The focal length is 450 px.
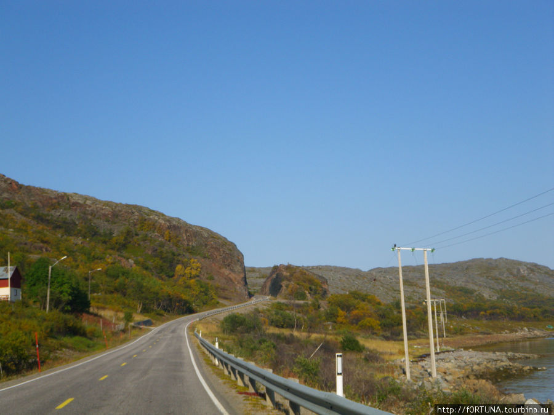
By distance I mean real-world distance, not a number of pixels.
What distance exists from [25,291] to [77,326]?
15.2m

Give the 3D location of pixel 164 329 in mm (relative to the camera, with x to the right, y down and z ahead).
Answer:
(-15434, 16744, 62188)

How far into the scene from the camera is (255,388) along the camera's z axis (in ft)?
39.6

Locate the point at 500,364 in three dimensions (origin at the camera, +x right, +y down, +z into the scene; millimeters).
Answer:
(24500, 17187, 49562)

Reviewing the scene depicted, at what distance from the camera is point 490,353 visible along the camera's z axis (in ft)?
200

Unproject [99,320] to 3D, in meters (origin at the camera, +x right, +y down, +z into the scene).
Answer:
(-23.58, 15.04, 60.09)

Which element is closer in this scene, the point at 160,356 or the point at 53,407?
the point at 53,407

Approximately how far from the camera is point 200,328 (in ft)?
188

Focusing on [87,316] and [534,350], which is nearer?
[87,316]

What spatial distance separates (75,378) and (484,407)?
13057 mm

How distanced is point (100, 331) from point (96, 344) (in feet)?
28.7

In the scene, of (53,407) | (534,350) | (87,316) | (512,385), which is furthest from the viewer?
(534,350)

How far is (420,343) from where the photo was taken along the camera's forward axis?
78.6 meters

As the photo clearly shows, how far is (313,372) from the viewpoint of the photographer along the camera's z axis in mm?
18750

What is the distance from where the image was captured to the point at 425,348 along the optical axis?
68.2 m

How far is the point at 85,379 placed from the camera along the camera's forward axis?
1526 cm

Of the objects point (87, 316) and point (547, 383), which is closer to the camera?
point (547, 383)

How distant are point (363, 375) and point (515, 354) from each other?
159ft

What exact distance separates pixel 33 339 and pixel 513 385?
37.0m

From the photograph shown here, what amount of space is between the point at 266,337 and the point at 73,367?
2206 centimetres

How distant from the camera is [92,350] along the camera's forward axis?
39.5 metres

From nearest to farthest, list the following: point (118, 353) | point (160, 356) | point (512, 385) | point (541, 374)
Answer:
point (160, 356) < point (118, 353) < point (512, 385) < point (541, 374)

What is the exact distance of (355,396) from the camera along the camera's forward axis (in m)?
13.1
